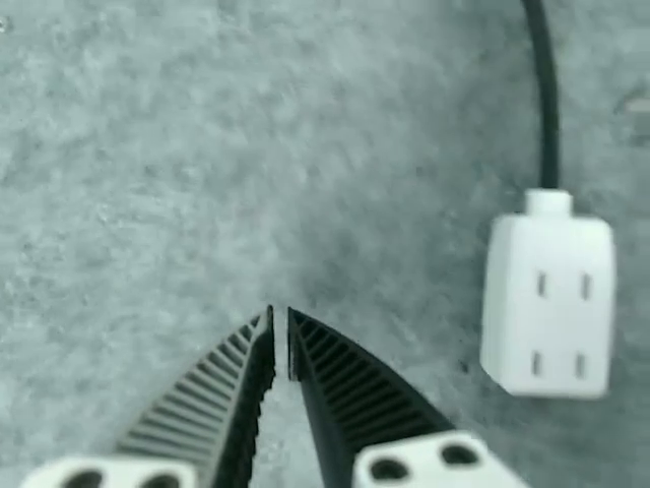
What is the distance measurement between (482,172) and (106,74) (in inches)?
4.91

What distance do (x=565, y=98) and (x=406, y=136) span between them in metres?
0.05

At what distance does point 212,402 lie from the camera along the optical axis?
8.7 cm

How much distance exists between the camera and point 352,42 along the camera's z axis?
5.75 inches

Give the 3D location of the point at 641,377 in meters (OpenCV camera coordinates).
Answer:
(0.099, 0.041, 0.143)

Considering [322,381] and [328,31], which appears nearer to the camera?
[322,381]

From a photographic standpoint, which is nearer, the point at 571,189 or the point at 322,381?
the point at 322,381

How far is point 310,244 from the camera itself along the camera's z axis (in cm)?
14.6

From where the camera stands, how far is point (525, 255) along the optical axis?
124 millimetres

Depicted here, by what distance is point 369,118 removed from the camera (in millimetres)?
146

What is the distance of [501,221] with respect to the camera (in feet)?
0.44

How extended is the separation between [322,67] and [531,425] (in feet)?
0.43

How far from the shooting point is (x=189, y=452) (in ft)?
0.25

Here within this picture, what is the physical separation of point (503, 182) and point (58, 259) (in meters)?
0.14

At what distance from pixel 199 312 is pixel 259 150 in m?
0.06

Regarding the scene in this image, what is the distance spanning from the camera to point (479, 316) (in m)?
0.14

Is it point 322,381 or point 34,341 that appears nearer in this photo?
point 322,381

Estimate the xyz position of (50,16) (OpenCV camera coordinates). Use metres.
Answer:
(-0.090, -0.075, 0.150)

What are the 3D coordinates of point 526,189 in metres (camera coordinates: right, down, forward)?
(0.064, -0.017, 0.144)

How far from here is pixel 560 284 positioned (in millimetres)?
124
